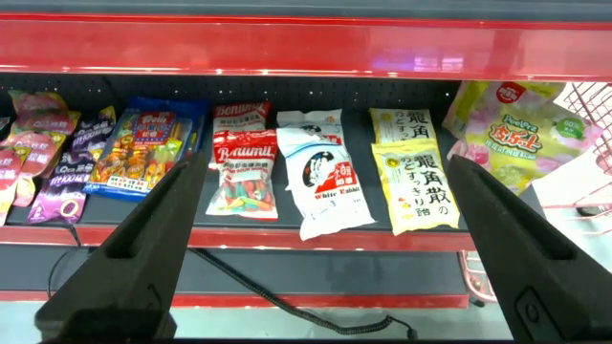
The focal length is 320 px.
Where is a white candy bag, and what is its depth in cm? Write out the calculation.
Location: (323, 182)
Opposite edges: (313, 134), (337, 230)
Size in the image = sqrt((337 - 313)^2 + (230 - 134)^2) = 99 px
Actual size ≈ 17.5 cm
Distance = focal length * actual size / size in the image = 320 * 17.5 / 99 = 56.6 cm
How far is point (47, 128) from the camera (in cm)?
65.9
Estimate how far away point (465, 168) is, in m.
0.115
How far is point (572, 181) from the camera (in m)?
0.944
